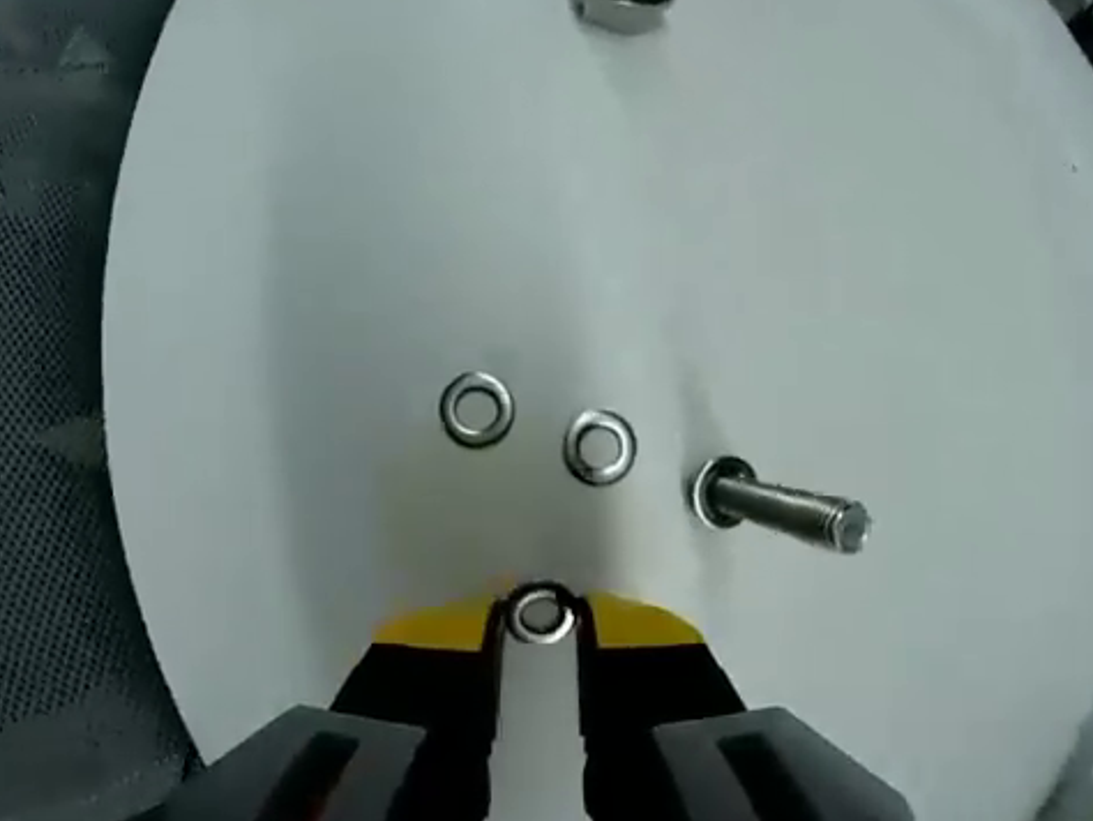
1. will need to grip the small washer at (473, 383), how wide is it
Give it in centimeters. Digits only.
1.9
2. What's the depth of the small washer at (473, 383) in this frame, in centimeters? Digits only.
12.7
